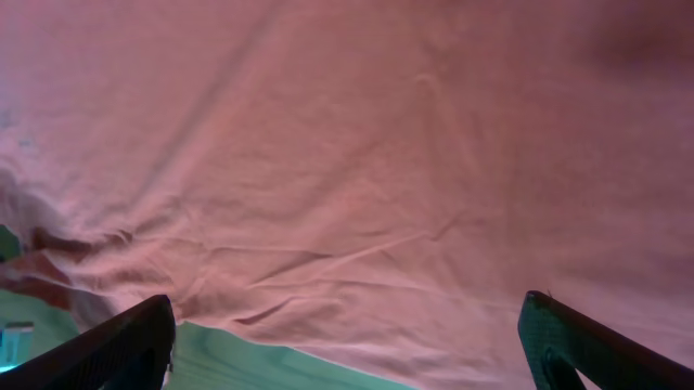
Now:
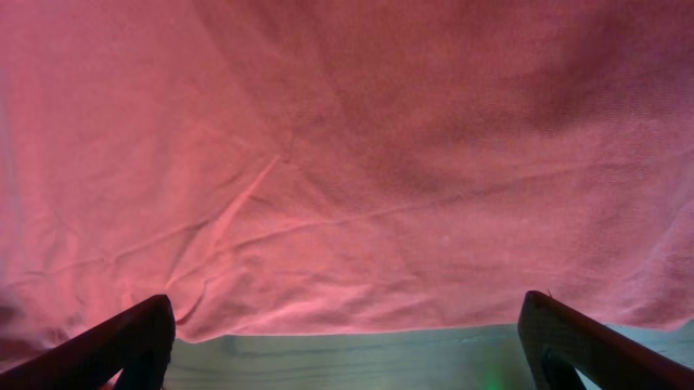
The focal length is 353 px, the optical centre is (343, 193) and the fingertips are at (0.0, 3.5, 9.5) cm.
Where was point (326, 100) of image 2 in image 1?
[495, 211]
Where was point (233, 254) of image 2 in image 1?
[334, 286]
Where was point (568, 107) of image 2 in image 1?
out of view
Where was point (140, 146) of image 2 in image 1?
[304, 179]
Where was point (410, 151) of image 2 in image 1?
[547, 272]
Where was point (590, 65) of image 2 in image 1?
out of view
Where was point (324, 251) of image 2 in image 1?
[422, 314]
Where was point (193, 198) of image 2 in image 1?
[327, 234]
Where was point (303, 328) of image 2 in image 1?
[361, 365]
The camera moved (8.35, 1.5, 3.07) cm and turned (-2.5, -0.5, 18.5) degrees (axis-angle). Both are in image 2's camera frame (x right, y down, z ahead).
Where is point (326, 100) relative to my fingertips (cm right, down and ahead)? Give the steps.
In image 1: (495, 211)
Lens distortion: small
Without the rotation = (495, 211) rotated by (2.5, 0.5, -18.5) degrees = (494, 146)
Shift in x = 494 − 326 = 168 px
Pixels from centre = 494 − 343 = 151 px
Depth = (focal length × move right − pixels from centre × move ahead) ÷ shift = (353 × 8.35 − 151 × 3.07) ÷ 168 = (2947.55 − 463.57) ÷ 168 = 2483.98 ÷ 168 = 14.8 cm
Right of the camera = (x − centre x) × depth ÷ focal length = (326 − 343) × 14.8 ÷ 353 = -0.7 cm
Down from the camera = (y − centre y) × depth ÷ focal length = (100 − 193) × 14.8 ÷ 353 = -3.9 cm
From the fingertips = (right, down, depth) − fingertips = (-0.7, -3.9, 14.8) − (0.0, 3.5, 9.5) = (-0.7, -7.4, 5.3) cm
Would the fingertips close on that exact spot? no
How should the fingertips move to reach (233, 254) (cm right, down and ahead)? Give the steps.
In image 1: (334, 286)
Lens distortion: small
Without the rotation = (334, 286) rotated by (2.5, 0.5, -18.5) degrees = (364, 268)
Shift in x = 364 − 233 = 131 px
Pixels from centre = 364 − 343 = 21 px
Depth = (focal length × move right − pixels from centre × move ahead) ÷ shift = (353 × 8.35 − 21 × 3.07) ÷ 131 = (2947.55 − 64.47) ÷ 131 = 2883.08 ÷ 131 = 22.0 cm
Right of the camera = (x − centre x) × depth ÷ focal length = (233 − 343) × 22.0 ÷ 353 = -6.9 cm
Down from the camera = (y − centre y) × depth ÷ focal length = (254 − 193) × 22.0 ÷ 353 = 3.8 cm
From the fingertips = (right, down, depth) − fingertips = (-6.9, 3.8, 22.0) − (0.0, 3.5, 9.5) = (-6.9, 0.3, 12.5) cm
Would the fingertips close on that exact spot? no
